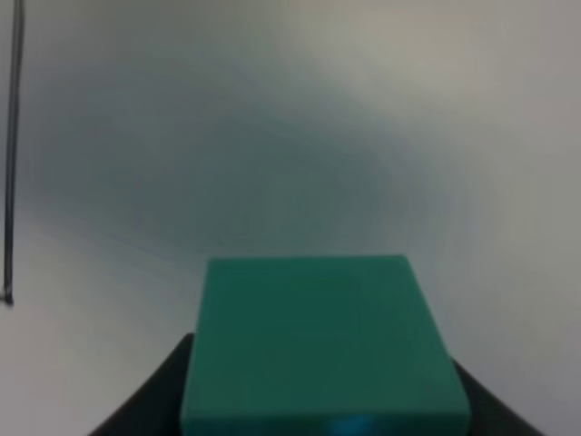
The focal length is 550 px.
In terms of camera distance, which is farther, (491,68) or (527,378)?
(527,378)

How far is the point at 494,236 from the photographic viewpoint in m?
0.184

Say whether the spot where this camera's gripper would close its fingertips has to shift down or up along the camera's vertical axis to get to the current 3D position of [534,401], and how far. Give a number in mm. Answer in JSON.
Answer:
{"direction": "down", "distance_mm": 38}

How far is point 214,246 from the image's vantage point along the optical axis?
0.184 m

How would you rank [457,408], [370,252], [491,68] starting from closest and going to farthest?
1. [457,408]
2. [491,68]
3. [370,252]

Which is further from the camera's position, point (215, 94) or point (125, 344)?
point (125, 344)

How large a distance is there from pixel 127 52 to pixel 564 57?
0.421ft

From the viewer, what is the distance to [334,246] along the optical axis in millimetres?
186

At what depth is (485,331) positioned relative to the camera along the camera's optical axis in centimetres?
19.7

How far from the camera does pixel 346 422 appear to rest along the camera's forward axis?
0.078 meters

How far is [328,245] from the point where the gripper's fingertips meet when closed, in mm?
66

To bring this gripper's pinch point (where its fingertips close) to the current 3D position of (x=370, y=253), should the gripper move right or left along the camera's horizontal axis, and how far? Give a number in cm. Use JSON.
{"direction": "right", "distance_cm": 2.2}

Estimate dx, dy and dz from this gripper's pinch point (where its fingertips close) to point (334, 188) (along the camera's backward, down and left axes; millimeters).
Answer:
(-54, -41, -9)

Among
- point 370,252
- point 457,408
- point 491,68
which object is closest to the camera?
point 457,408

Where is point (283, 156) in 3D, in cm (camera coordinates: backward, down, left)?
(-17.3, -2.0, 0.4)

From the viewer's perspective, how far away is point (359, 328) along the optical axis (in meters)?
0.095

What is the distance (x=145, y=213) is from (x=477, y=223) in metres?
0.109

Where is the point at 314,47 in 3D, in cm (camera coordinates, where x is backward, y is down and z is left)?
(-16.2, -5.1, -0.6)

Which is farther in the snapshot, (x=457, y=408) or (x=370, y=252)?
(x=370, y=252)

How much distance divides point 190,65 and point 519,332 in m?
0.144

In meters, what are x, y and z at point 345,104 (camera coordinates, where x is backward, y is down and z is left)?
(-0.168, -0.035, -0.015)

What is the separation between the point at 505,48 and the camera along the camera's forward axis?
0.163 m

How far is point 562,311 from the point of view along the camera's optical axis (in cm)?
19.5

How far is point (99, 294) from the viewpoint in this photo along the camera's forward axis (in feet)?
0.619

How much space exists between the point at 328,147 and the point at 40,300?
110mm

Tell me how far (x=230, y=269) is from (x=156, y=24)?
0.087m

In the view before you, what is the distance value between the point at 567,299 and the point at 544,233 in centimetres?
2.8
